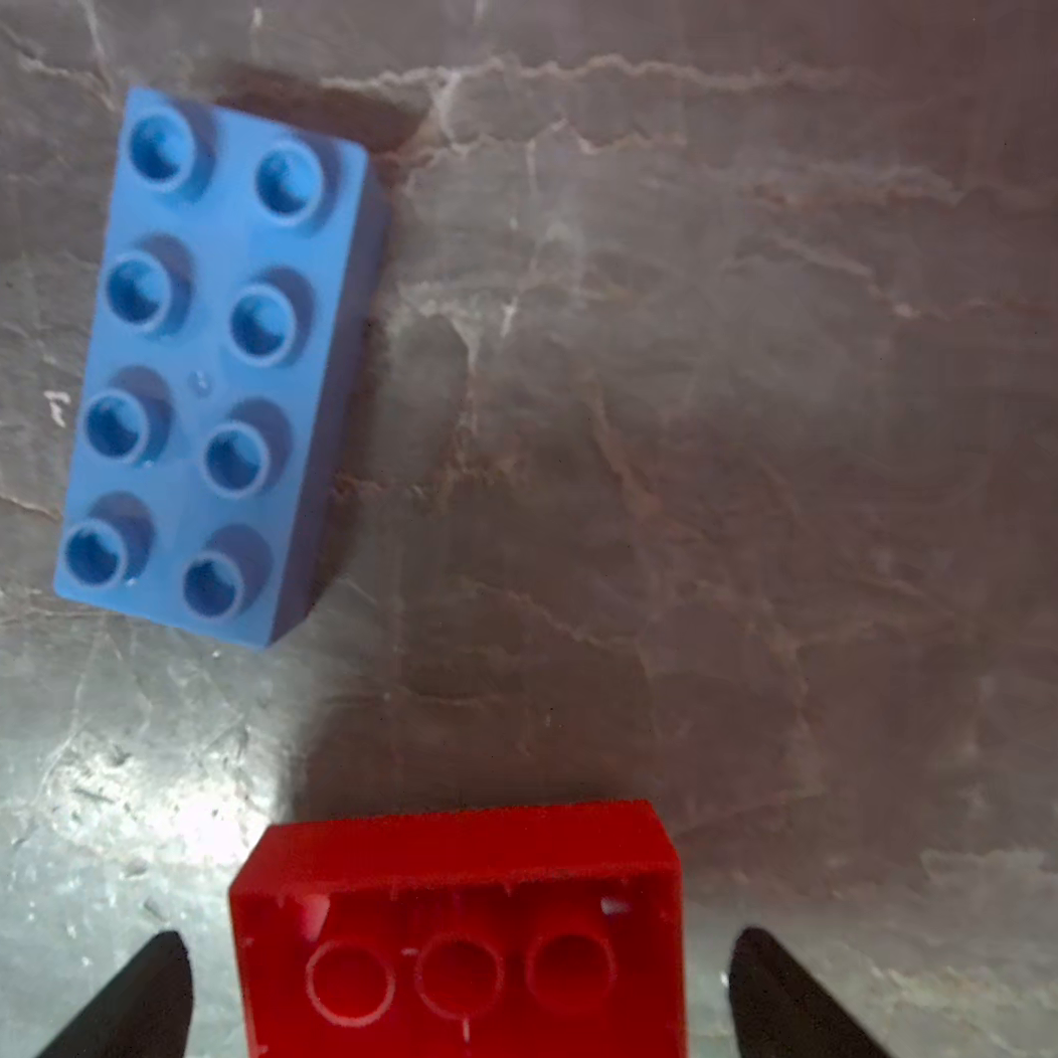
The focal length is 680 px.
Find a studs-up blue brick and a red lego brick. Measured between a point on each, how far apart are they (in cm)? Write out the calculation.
Studs-up blue brick: at (246, 203), depth: about 8.6 cm
Red lego brick: at (455, 948), depth: about 10.2 cm
Offset in the image plane: about 10.0 cm
Depth offset = 10.2 - 8.6 = 1.6 cm
Distance = sqrt(offset in the image plane^2 + depth offset^2) = sqrt(10.0^2 + 1.6^2) = 10.1 cm
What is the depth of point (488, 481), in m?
0.109
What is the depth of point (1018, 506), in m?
0.107
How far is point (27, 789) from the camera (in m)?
0.120
